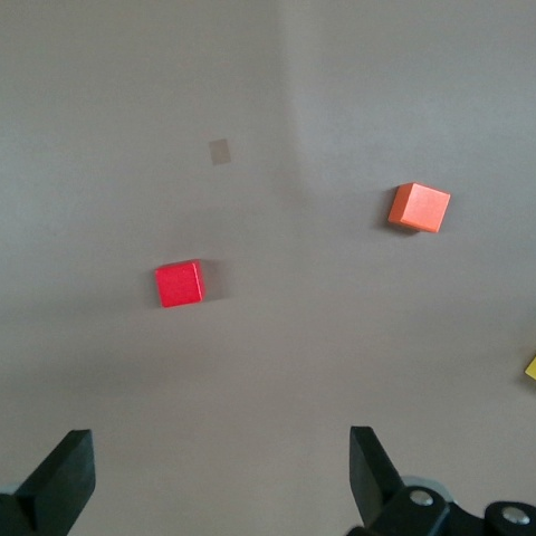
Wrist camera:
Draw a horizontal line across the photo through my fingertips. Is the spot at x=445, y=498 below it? Yes.
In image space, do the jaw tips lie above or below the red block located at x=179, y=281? Below.
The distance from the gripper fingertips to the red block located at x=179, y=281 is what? 37.0 centimeters.
